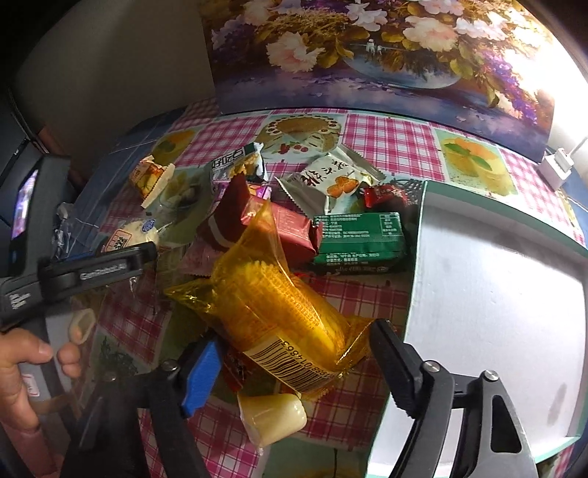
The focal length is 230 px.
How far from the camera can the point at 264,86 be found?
0.28 meters

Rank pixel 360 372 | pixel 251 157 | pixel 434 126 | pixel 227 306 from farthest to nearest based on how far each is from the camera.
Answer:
pixel 434 126 → pixel 251 157 → pixel 360 372 → pixel 227 306

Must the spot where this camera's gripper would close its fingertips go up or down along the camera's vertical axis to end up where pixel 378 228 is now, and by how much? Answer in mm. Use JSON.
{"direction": "up", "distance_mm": 59}

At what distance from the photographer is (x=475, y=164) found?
0.661ft

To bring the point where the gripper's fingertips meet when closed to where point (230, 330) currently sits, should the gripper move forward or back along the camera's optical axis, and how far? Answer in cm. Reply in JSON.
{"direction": "back", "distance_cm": 3.1}

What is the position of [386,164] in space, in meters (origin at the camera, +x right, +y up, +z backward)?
(0.097, 0.103, -0.217)

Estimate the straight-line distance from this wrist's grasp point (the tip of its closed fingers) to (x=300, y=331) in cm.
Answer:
2.9

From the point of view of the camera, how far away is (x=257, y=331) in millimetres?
97

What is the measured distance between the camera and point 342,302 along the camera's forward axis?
16.5 cm

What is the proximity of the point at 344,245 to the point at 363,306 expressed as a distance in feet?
0.16

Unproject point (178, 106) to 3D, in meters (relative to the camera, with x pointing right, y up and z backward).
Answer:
(-0.321, 0.408, -0.438)

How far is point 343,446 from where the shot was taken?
0.383 ft

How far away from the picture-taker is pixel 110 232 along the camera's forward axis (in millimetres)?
264

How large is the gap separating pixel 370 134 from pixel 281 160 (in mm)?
120

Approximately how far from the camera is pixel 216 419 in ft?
0.45

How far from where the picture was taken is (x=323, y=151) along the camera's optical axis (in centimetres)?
23.9

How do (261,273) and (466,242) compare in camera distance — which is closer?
(261,273)

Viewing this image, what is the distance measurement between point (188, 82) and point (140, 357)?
1.891 ft

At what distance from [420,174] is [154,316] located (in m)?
0.31

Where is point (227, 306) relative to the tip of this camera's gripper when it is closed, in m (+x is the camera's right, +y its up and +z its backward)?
(-0.033, 0.015, 0.032)

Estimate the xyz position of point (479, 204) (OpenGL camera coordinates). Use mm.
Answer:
(166, 50, -153)

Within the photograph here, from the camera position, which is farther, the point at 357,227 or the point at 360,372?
the point at 357,227

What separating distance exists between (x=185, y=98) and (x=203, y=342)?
0.60 m

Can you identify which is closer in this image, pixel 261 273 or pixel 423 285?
pixel 261 273

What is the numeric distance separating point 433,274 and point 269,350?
0.452 feet

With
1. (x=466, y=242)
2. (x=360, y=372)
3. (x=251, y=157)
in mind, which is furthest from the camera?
(x=251, y=157)

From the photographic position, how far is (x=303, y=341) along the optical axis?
10.1 cm
